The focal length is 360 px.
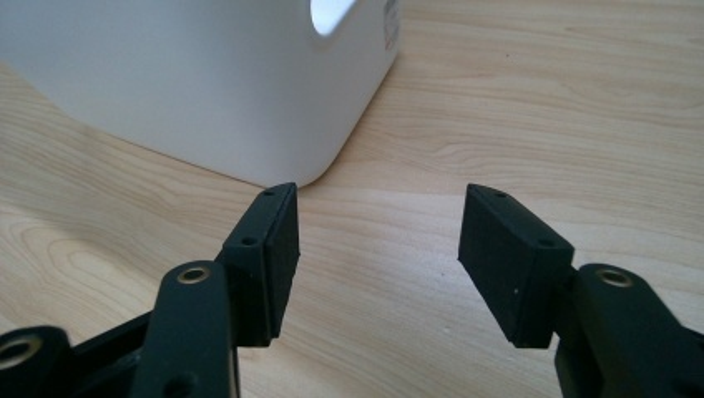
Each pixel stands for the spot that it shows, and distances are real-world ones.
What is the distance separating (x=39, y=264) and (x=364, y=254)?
215mm

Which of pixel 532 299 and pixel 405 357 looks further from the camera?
pixel 405 357

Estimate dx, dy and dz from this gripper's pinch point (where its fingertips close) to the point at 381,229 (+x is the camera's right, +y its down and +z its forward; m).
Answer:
(0.008, 0.011, 0.094)

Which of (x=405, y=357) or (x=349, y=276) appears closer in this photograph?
(x=405, y=357)

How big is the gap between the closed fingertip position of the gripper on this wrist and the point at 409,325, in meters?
0.087

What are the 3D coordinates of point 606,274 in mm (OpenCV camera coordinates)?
(49, 15, 68)

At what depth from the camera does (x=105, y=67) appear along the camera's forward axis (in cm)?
18.4

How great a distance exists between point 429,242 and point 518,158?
7.8cm

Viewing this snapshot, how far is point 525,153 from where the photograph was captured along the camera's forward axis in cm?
21.7

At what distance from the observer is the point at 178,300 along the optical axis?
0.203 ft

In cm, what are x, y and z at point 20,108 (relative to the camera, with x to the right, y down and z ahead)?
(-30.9, -8.4, 33.5)

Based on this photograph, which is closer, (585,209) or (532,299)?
(532,299)

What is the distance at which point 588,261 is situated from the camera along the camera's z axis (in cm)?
17.9

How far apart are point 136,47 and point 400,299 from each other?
0.169m

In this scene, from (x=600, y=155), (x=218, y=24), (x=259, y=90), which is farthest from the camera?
(x=600, y=155)

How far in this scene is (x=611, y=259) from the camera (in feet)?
0.581

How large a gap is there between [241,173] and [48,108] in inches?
9.62

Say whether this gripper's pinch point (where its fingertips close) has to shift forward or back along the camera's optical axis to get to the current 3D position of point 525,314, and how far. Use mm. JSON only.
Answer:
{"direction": "back", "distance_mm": 37}

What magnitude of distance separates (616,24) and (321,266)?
278mm

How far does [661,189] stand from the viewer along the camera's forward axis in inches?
7.56

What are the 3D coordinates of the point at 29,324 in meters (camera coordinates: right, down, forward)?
(-0.190, 0.074, 0.212)

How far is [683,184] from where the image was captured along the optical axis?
0.191 m

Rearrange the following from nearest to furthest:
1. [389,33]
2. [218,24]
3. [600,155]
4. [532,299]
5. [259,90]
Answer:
1. [532,299]
2. [218,24]
3. [259,90]
4. [600,155]
5. [389,33]

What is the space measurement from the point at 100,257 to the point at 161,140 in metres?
0.085

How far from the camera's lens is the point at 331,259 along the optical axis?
0.201 meters

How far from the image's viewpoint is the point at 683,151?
20.1 cm

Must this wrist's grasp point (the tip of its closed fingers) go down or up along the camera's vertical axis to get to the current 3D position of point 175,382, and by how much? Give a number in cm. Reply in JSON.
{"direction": "down", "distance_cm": 1.8}
